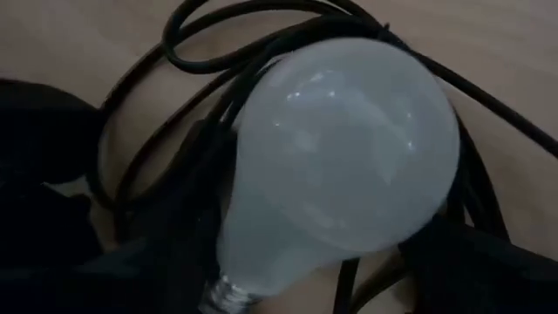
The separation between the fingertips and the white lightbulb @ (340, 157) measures 4.7 cm.
